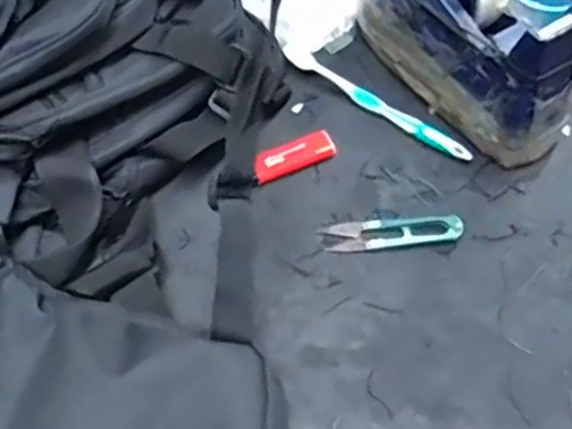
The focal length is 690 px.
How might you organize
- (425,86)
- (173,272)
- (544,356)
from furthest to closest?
(425,86) → (173,272) → (544,356)

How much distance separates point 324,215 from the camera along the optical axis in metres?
0.53

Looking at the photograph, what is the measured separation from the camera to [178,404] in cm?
38.9

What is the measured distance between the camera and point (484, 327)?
18.73 inches

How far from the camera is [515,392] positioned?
1.484 feet

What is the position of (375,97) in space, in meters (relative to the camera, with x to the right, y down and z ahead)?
(0.073, -0.096, 0.565)

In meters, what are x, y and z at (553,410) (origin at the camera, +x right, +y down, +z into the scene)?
(0.171, 0.125, 0.444)

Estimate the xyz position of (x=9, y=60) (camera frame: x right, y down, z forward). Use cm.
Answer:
(-18.7, -10.4, 46.2)

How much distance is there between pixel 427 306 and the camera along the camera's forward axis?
48.5 cm

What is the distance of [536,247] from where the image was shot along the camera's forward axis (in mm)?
507

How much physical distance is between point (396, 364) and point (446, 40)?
9.49 inches

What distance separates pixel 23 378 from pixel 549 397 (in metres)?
0.33

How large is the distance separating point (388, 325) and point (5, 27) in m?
0.33

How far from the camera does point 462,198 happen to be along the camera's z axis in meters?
0.53

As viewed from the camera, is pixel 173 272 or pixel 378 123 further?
pixel 378 123

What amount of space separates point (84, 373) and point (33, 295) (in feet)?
0.24

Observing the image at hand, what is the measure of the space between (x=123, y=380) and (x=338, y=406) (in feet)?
0.47

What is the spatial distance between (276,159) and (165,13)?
14.4cm

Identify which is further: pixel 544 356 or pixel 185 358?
pixel 544 356

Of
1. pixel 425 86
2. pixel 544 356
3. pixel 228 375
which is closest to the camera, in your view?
pixel 228 375

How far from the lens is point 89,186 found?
0.48m

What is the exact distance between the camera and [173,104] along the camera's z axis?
0.52 meters

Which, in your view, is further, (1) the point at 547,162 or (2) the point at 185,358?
(1) the point at 547,162
